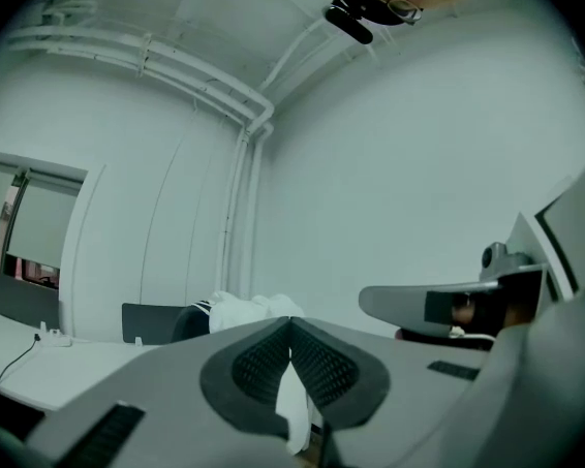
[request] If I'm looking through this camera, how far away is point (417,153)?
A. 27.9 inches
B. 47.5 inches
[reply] A
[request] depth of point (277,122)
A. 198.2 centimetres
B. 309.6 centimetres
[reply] A
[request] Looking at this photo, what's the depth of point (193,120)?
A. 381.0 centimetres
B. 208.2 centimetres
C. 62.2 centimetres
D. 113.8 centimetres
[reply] D
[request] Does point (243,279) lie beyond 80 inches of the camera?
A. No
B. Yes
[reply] A
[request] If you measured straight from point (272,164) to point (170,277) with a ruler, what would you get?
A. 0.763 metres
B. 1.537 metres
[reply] B
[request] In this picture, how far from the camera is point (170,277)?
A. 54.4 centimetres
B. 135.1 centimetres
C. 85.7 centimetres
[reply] C
